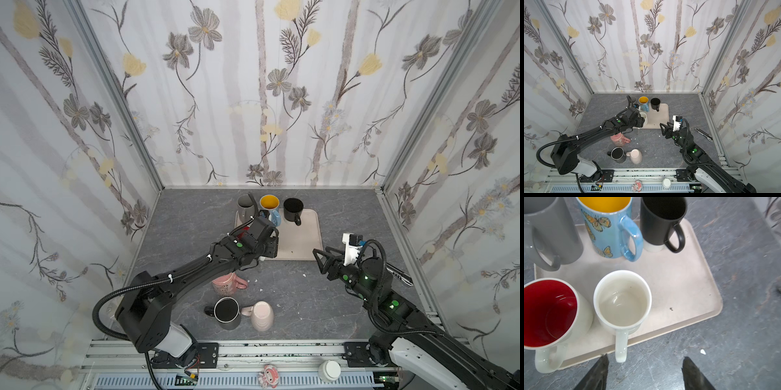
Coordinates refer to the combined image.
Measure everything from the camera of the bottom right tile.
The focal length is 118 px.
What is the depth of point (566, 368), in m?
0.20
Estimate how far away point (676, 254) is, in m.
0.31
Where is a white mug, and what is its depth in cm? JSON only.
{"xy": [622, 303], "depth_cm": 24.8}
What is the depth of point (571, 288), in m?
0.16
